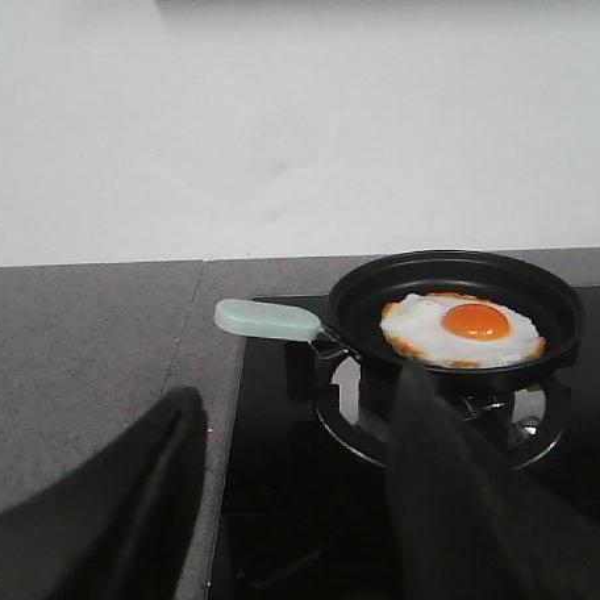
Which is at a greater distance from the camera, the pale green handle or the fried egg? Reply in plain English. That would be the fried egg.
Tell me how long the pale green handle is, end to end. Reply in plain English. Estimated 65 mm.
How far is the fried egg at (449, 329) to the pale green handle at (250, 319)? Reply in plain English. approx 140 mm
